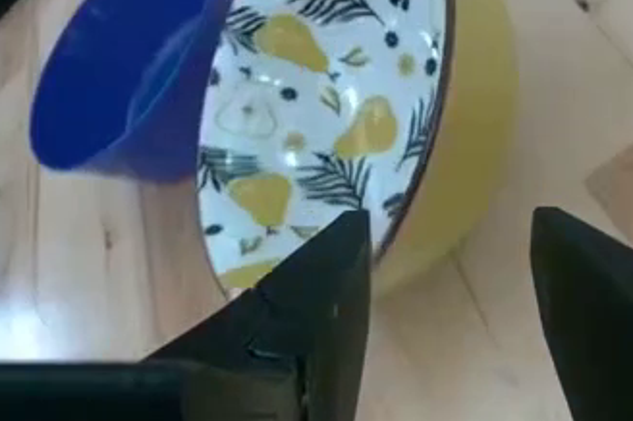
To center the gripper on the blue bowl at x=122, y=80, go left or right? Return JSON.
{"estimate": "left"}
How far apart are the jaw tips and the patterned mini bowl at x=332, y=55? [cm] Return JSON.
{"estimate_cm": 10.0}
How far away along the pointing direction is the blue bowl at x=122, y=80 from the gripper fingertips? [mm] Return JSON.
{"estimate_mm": 212}
